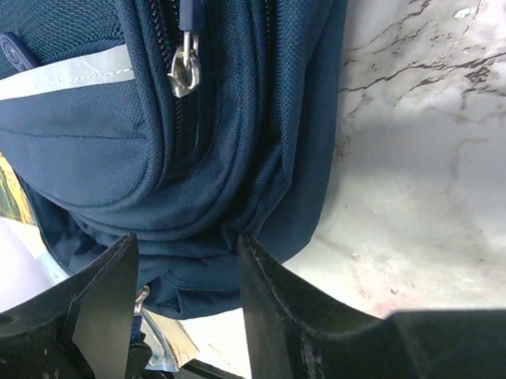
Q: What forward distance along the approach axis separates the fingertips from the bag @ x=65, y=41 (cm)?
A: Around 4.9 centimetres.
Q: can u tell if the bag is left or right of gripper
A: Left.
